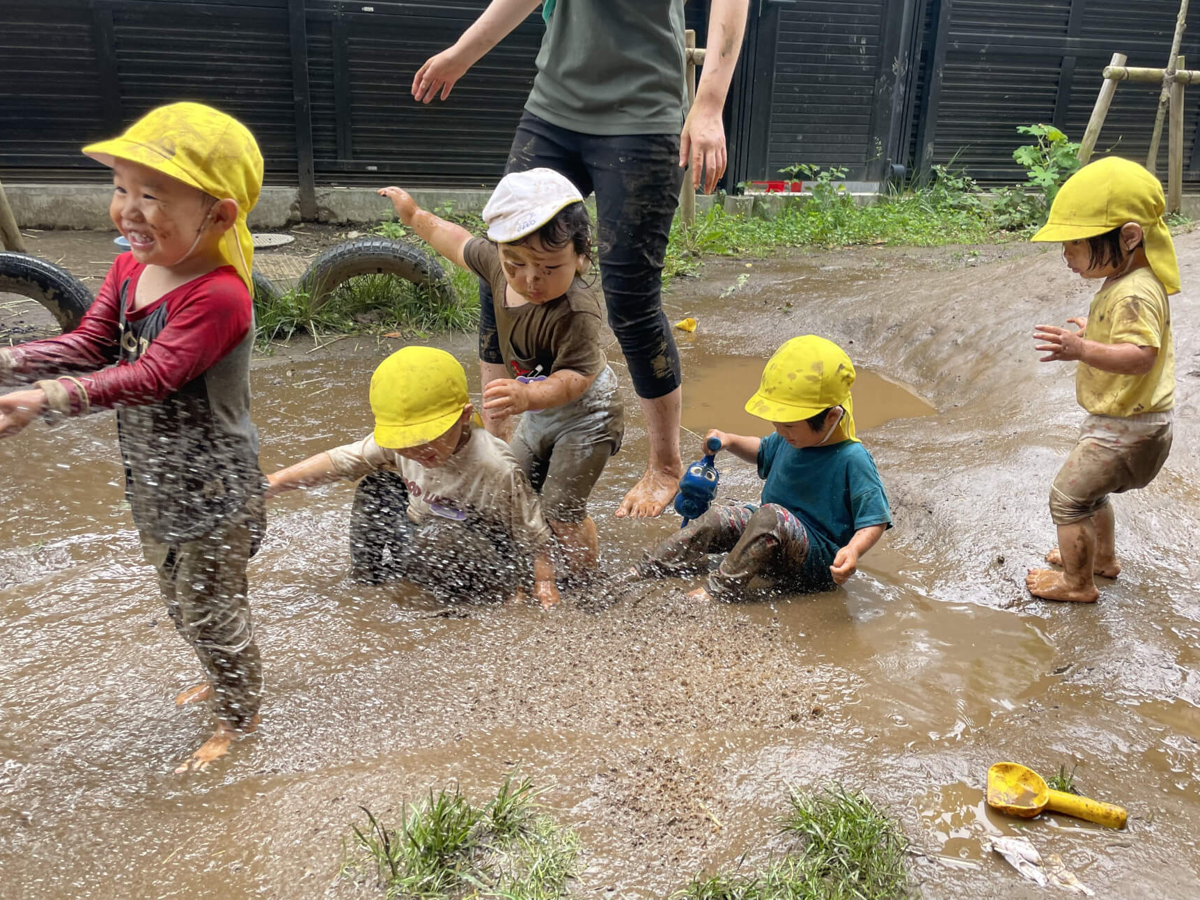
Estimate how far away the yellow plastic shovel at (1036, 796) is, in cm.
204.9
